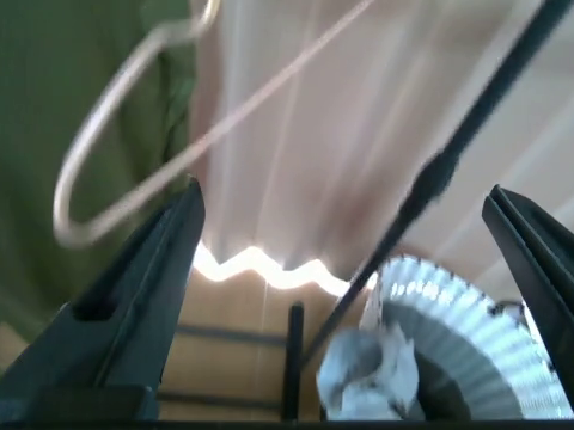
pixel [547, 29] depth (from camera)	26.7 centimeters.
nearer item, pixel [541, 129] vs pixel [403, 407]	Pixel [403, 407].
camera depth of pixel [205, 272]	103.8 centimeters.
